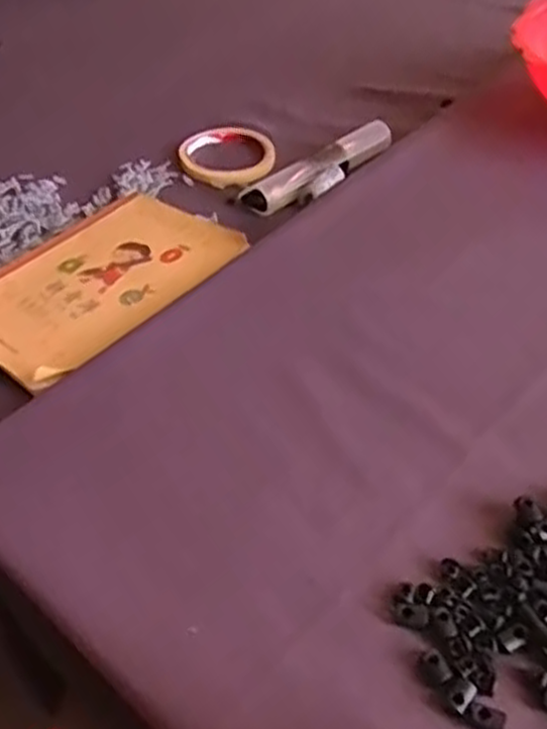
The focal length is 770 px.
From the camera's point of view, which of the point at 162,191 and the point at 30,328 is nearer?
the point at 30,328

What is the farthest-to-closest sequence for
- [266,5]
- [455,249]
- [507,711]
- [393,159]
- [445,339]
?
[266,5] > [393,159] > [455,249] > [445,339] > [507,711]

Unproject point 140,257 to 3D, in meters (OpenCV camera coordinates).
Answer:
(-0.109, -0.087, 0.629)

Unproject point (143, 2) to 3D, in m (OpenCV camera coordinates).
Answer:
(-0.182, -0.507, 1.079)

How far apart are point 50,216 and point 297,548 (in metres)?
0.426

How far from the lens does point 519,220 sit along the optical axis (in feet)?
2.027

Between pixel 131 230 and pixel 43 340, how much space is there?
14.1 cm

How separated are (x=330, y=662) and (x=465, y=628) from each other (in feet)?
0.217

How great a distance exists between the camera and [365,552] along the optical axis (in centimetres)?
40.9

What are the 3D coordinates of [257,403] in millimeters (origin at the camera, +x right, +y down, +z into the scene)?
(-10, 24, 483)

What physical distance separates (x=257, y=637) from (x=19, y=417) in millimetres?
213

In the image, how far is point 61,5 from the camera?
1078 mm

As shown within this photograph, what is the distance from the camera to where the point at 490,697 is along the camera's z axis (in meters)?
0.347

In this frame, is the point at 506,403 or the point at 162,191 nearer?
the point at 506,403

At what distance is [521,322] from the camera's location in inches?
20.98

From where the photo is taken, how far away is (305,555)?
16.23 inches

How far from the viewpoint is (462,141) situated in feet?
2.315

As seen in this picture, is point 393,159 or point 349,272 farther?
point 393,159

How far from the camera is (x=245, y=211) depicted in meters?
0.697

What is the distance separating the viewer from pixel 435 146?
0.704 metres

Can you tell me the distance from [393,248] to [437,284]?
4.9 cm

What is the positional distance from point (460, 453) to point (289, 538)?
0.374 feet

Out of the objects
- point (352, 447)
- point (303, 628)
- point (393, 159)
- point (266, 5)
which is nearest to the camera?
point (303, 628)
